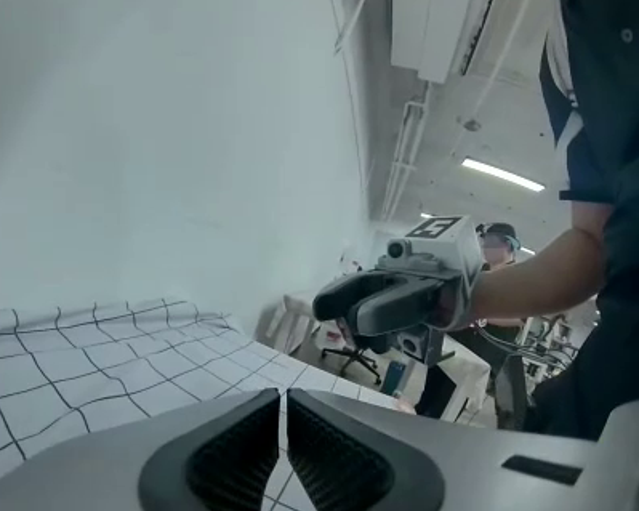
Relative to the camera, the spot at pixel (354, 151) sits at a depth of 2.251 metres.
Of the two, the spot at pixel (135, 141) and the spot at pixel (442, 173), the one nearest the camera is the spot at pixel (135, 141).
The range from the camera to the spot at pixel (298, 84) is 0.873 metres.
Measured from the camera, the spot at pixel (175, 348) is 0.359 metres away.
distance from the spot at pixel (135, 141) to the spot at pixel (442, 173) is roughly 5.484 metres
